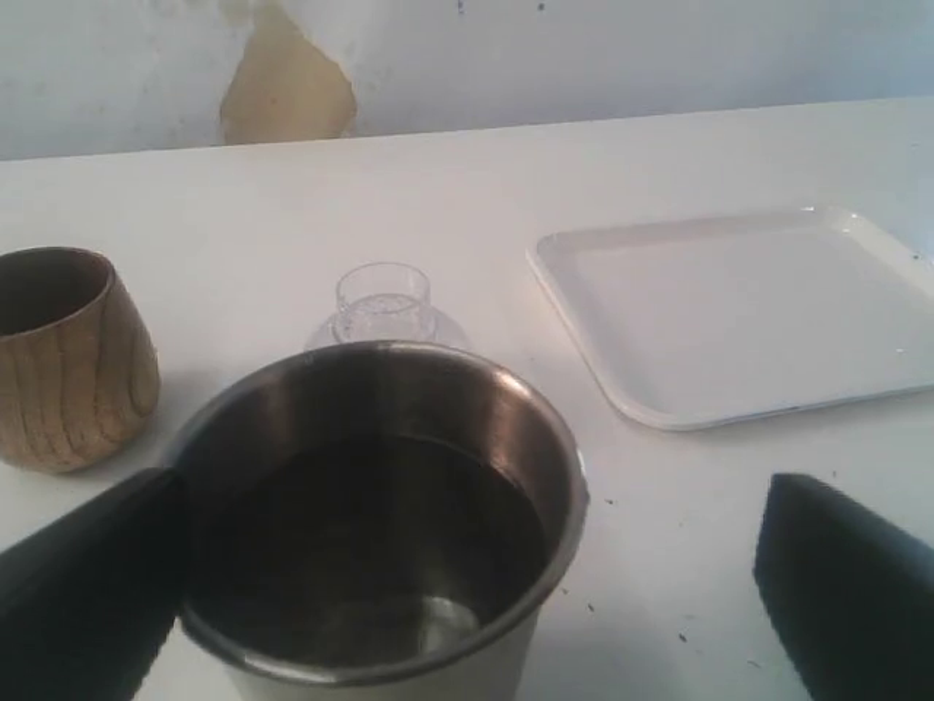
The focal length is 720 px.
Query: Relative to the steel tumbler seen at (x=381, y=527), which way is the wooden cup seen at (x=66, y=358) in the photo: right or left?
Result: left
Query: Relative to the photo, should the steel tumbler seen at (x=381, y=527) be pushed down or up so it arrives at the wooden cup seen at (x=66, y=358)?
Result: up
